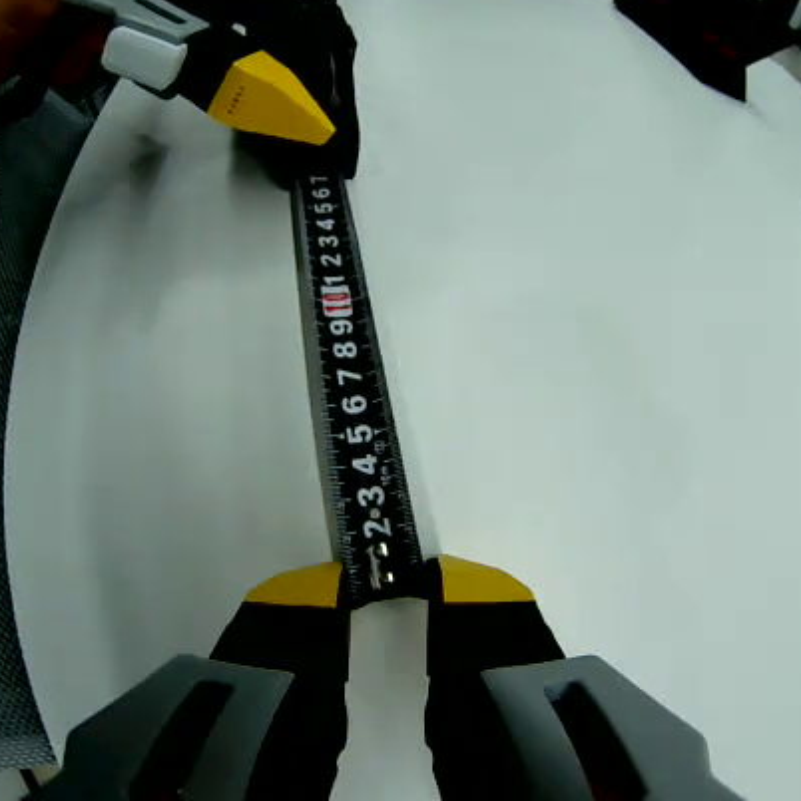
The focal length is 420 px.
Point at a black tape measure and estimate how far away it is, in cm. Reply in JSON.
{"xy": [359, 457], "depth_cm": 11.9}
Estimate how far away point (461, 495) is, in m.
0.130
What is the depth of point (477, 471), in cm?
13.3
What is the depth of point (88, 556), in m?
0.119
